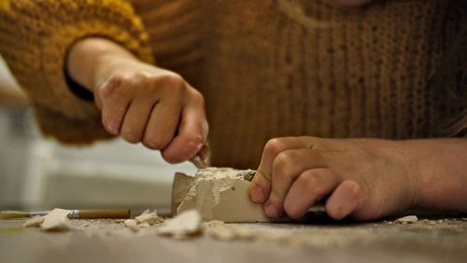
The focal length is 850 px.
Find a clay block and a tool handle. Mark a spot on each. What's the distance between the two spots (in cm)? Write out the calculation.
Clay block: pixel (217, 195), depth: about 61.8 cm
Tool handle: pixel (104, 213), depth: about 64.8 cm
Offset in the image plane: about 8.8 cm
Depth offset = 64.8 - 61.8 = 3.0 cm
Distance = sqrt(offset in the image plane^2 + depth offset^2) = sqrt(8.8^2 + 3.0^2) = 9.3 cm
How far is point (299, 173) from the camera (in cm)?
59.6
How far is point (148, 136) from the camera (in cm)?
69.4
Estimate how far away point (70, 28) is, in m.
0.879
